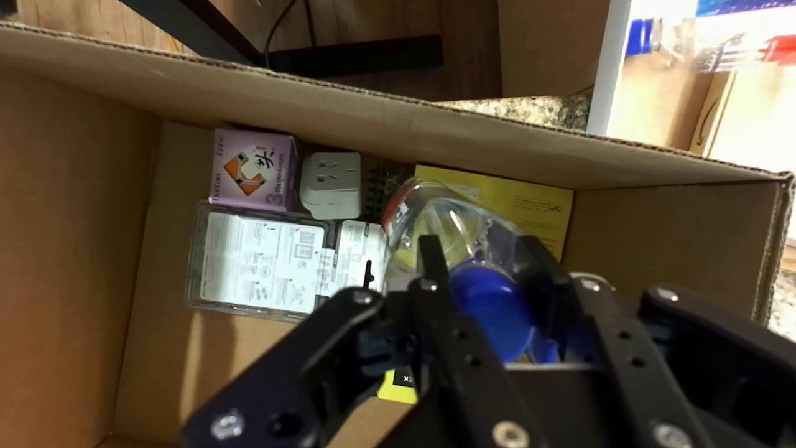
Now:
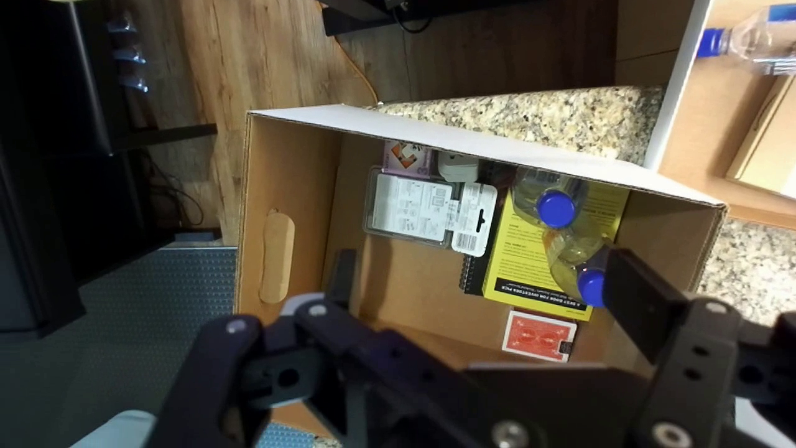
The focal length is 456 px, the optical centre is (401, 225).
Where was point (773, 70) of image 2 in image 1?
[718, 61]
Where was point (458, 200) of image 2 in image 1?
[333, 249]
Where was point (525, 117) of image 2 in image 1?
hidden
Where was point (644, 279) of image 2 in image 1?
on the gripper
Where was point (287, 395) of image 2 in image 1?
on the gripper
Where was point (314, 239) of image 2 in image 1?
[94, 322]
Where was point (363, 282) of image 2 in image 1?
[189, 390]
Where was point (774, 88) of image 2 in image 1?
[710, 94]
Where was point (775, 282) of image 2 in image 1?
hidden
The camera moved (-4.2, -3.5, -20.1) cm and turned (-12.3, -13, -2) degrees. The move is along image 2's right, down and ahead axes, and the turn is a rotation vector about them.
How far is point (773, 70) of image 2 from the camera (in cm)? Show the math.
Match in image 1: (718, 61)
Lens distortion: small
With the camera's turn undone = (718, 61) rotated by (12.3, 13, 2) degrees = (974, -102)
Shift in x = 974 − 773 = 201 px
Pixels from centre = 974 − 401 = 573 px
Depth = (focal length × move right − pixels from centre × move ahead) / shift = (456 × (-4.2) − 573 × (-20.1)) / 201 = (-1915.2 − (-11517.3)) / 201 = 9602.1 / 201 = 47.8 cm
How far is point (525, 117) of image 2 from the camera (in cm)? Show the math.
Match in image 1: hidden, so can't triangulate
Estimated depth ≈ 58.8 cm
